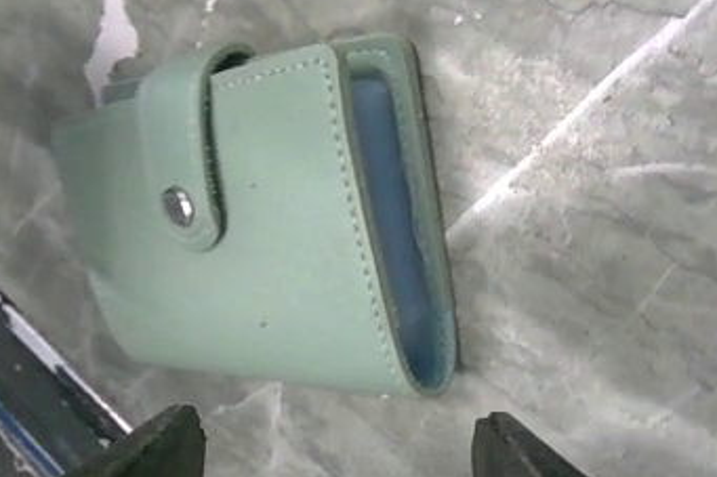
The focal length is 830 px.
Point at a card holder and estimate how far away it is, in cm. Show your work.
Position in the image: (253, 196)
Edge pixels: (229, 44), (274, 379)
Apparent size = sqrt((274 - 229)^2 + (379 - 44)^2) = 338 px
Real size: about 7.8 cm
Depth = focal length * real size / apparent size = 830 * 7.8 / 338 = 19.2 cm
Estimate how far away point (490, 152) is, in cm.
16.1
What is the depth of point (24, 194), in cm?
27.8
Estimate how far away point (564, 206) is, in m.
0.156
